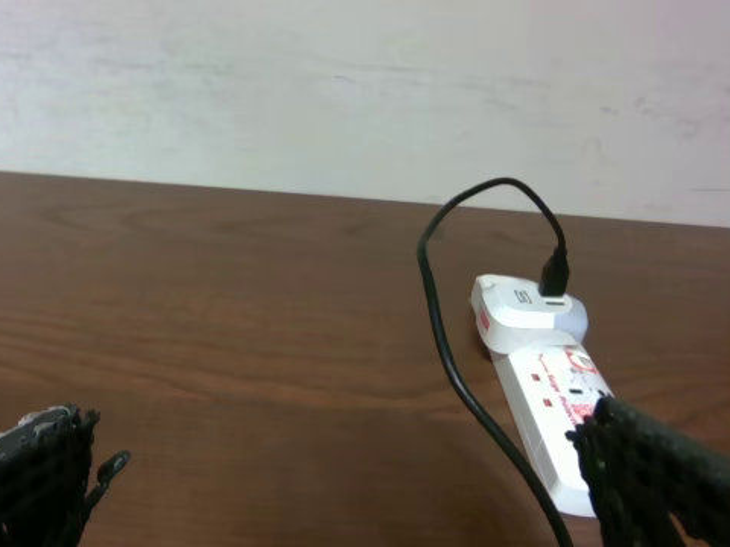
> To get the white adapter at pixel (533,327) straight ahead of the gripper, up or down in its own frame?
down
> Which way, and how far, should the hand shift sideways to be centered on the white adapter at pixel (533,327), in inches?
right: 5.4 in
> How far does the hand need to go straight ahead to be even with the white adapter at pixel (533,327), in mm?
213 mm
